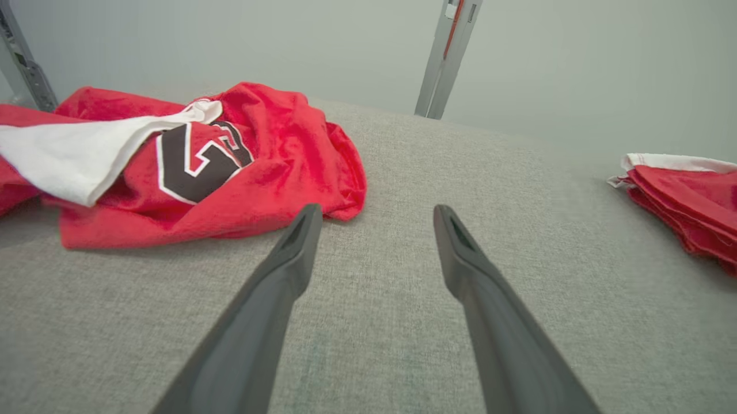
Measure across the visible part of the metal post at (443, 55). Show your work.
Real size ≈ 7.6 cm
Opposite edges: (430, 51), (461, 61)
Apparent size = sqrt((461 - 430)^2 + (61 - 51)^2) = 33 px
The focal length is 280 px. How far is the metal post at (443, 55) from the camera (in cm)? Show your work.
Depth = focal length * real size / apparent size = 280 * 7.6 / 33 = 64.5 cm
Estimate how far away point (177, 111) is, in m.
0.247
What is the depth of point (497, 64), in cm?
65.3
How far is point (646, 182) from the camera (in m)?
0.261
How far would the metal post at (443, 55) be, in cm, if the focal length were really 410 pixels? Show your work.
Depth = focal length * real size / apparent size = 410 * 7.6 / 33 = 94.4 cm
